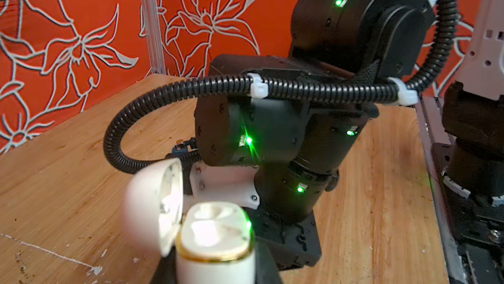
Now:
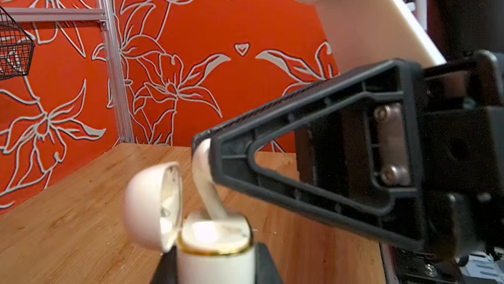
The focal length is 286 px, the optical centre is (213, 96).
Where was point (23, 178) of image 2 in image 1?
[61, 100]
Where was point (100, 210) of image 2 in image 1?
[135, 137]
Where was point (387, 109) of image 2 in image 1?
moved
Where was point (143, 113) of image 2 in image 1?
[176, 44]
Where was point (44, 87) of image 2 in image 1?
[77, 8]
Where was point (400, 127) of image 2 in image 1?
moved
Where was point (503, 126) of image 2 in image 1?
moved
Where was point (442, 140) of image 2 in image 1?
moved
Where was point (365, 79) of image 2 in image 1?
moved
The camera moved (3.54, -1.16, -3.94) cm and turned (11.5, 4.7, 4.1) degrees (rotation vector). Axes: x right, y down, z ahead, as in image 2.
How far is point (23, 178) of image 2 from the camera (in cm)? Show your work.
In image 1: (61, 100)
Lens distortion: small
With the camera's turn undone = (61, 100) rotated by (-11.5, -4.7, -4.1) degrees = (27, 173)
Shift in y = 173 − 178 = -5 px, too small to triangulate
Depth ≈ 68.4 cm
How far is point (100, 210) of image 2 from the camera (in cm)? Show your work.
In image 1: (135, 137)
Lens distortion: small, but non-square pixels can throw off triangulation
Depth ≈ 57.8 cm
